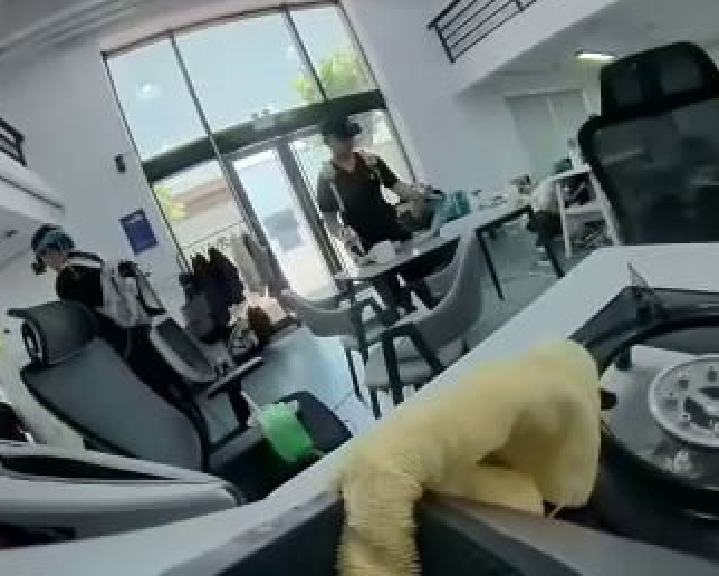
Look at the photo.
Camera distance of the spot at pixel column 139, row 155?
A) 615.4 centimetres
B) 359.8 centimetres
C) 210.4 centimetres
B) 359.8 centimetres
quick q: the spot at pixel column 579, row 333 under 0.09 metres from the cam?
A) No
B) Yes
A) No
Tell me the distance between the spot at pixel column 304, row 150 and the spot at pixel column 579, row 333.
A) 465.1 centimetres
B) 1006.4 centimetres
A) 465.1 centimetres
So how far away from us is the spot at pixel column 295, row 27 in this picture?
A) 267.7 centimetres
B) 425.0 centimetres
B) 425.0 centimetres
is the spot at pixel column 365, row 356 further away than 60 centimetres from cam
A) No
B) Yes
B) Yes
